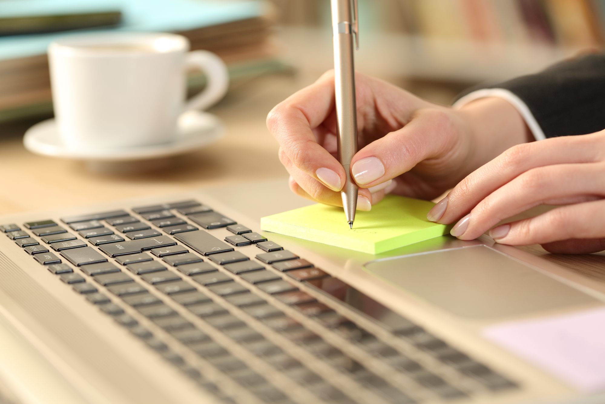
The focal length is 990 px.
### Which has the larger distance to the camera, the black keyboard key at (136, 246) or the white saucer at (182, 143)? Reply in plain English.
The white saucer, it's more distant.

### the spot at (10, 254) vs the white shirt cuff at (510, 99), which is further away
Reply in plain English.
The white shirt cuff at (510, 99) sits farther back.

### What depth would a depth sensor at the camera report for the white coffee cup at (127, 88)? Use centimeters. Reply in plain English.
I'd say 60.6 cm.

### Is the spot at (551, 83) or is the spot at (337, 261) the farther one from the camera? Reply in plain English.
That would be the spot at (551, 83).

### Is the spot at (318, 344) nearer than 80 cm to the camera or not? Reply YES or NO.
YES

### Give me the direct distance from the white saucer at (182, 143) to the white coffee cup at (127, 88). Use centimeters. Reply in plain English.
5.2 cm or so.

